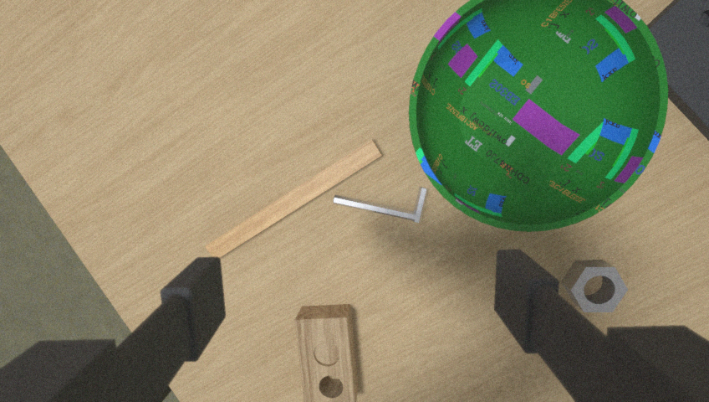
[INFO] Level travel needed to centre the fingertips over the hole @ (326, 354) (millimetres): 143
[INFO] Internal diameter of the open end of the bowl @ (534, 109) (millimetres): 159
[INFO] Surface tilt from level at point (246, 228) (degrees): 0
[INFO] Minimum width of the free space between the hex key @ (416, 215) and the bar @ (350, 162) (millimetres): 8
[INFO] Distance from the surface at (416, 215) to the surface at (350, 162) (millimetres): 73
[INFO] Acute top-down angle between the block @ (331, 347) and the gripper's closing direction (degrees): 86
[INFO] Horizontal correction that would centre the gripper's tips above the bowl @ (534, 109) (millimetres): 126
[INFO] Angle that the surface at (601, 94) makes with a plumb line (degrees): 48
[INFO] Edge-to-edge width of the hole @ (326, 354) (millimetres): 23
